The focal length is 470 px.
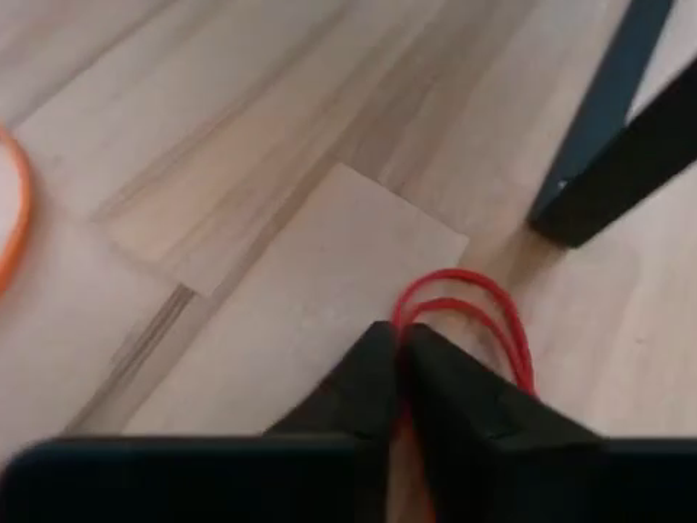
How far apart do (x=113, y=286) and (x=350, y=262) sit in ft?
0.167

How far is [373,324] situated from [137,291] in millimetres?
51

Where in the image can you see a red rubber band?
(468, 285)

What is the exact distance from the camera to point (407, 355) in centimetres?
9.1

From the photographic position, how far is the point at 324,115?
0.123 metres

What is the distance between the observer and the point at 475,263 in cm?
11.3

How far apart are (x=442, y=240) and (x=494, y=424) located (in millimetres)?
60

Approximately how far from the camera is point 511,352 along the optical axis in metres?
0.105

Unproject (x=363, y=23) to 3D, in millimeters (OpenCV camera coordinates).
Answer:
(4, -69, 136)

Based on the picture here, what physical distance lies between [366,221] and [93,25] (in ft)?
0.289

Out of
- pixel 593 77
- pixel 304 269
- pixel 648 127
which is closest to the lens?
pixel 648 127

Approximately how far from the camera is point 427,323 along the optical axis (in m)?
0.106

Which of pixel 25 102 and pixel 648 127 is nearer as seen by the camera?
pixel 648 127

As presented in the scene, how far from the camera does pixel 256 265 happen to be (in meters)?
0.105

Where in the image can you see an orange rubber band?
[21, 218]

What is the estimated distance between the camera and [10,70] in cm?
11.5

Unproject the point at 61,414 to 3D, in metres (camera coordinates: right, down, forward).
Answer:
(-0.054, 0.029, 0.089)

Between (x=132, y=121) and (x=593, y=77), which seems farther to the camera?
(x=593, y=77)

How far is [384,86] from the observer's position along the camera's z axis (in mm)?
129
